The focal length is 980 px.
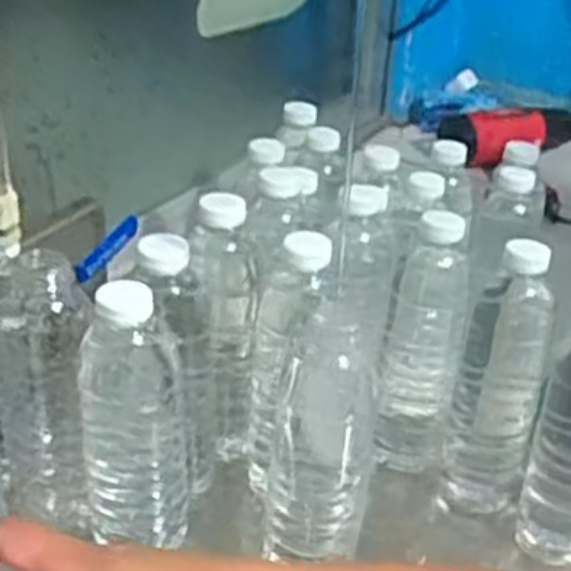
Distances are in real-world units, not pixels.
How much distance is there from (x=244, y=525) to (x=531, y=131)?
2.802 feet

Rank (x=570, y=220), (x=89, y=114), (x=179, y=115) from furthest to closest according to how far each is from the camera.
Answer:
(x=570, y=220), (x=179, y=115), (x=89, y=114)

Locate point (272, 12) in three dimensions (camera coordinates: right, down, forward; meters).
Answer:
(-0.012, -0.305, 1.157)

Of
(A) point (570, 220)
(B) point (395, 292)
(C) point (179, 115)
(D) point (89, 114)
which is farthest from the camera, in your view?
(A) point (570, 220)

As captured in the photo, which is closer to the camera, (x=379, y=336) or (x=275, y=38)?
(x=379, y=336)

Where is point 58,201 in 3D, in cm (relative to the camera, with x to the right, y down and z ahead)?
(-20.1, -7.3, 92.7)

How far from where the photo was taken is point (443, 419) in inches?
28.57

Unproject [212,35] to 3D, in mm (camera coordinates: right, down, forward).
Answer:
(-73, -260, 1085)

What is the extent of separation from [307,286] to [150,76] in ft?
1.494

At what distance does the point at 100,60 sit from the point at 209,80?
0.190 metres

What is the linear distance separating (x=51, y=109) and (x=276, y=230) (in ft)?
0.897

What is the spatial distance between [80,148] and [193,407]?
1.188 feet

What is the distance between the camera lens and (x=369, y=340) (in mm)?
740

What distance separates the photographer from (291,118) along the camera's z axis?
94.1cm

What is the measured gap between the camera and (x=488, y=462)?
0.720 metres

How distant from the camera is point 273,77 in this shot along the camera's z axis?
121.2 cm

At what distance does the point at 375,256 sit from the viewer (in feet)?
2.433

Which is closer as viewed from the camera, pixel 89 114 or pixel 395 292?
pixel 395 292

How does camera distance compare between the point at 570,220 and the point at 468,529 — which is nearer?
the point at 468,529

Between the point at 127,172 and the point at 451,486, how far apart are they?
1.579ft

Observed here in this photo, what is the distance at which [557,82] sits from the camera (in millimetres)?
1519

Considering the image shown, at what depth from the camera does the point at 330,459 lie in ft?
1.944

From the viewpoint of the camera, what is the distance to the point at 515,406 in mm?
694
